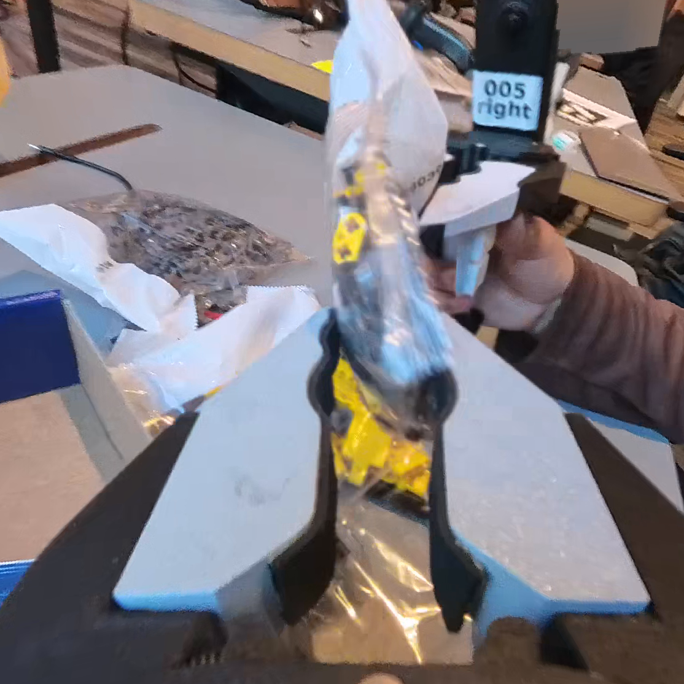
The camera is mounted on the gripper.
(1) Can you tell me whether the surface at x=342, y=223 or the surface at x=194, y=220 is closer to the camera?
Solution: the surface at x=342, y=223
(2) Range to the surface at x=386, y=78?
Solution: approximately 133 millimetres
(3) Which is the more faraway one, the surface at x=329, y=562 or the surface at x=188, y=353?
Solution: the surface at x=188, y=353
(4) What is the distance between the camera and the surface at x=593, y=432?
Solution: approximately 85 millimetres
